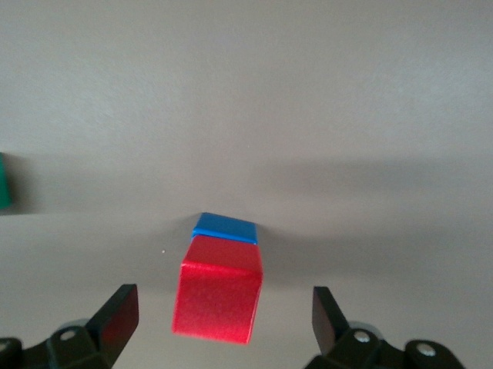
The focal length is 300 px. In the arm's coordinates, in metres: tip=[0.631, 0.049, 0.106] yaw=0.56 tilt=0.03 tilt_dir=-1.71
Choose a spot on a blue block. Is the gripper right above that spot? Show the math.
Blue block: pixel (211, 224)
Spot straight below the gripper: (228, 294)
Gap right in the image ≈ -0.020 m
Gap up in the image ≈ 0.017 m
Image right, in the arm's axes = (cos(yaw), sin(yaw)) = (cos(0.56), sin(0.56)) = (0.847, 0.531)
Image up, in the arm's axes = (-sin(yaw), cos(yaw)) = (-0.531, 0.847)
Move = gap right · image right + gap up · image up = -0.020 · (0.847, 0.531) + 0.017 · (-0.531, 0.847) = (-0.026, 0.004) m
Target = tip + move = (0.631, 0.049) + (-0.026, 0.004) = (0.605, 0.053) m
Distance to move = √((-0.026)² + 0.004²) = 0.026 m
Lined up (within 0.02 m)? 0.026 ≥ 0.02, so no
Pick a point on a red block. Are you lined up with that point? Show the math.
Red block: pixel (219, 284)
Spot straight below the gripper: (228, 294)
Gap right in the image ≈ -0.004 m
Gap up in the image ≈ 0.006 m
Image right, in the arm's axes = (cos(yaw), sin(yaw)) = (cos(0.56), sin(0.56)) = (0.847, 0.531)
Image up, in the arm's axes = (-sin(yaw), cos(yaw)) = (-0.531, 0.847)
Move = gap right · image right + gap up · image up = -0.004 · (0.847, 0.531) + 0.006 · (-0.531, 0.847) = (-0.007, 0.003) m
Target = tip + move = (0.631, 0.049) + (-0.007, 0.003) = (0.624, 0.052) m
Distance to move = √((-0.007)² + 0.003²) = 0.008 m
Lined up (within 0.02 m)? 0.008 < 0.02, so yes
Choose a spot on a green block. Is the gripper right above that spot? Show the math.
Green block: pixel (5, 201)
Spot straight below the gripper: (228, 294)
Gap right in the image ≈ -0.205 m
Gap up in the image ≈ 0.034 m
Image right, in the arm's axes = (cos(yaw), sin(yaw)) = (cos(0.56), sin(0.56)) = (0.847, 0.531)
Image up, in the arm's axes = (-sin(yaw), cos(yaw)) = (-0.531, 0.847)
Move = gap right · image right + gap up · image up = -0.205 · (0.847, 0.531) + 0.034 · (-0.531, 0.847) = (-0.192, -0.080) m
Target = tip + move = (0.631, 0.049) + (-0.192, -0.080) = (0.439, -0.031) m
Distance to move = √((-0.192)² + (-0.080)²) = 0.208 m
Lined up (within 0.02 m)? 0.208 ≥ 0.02, so no
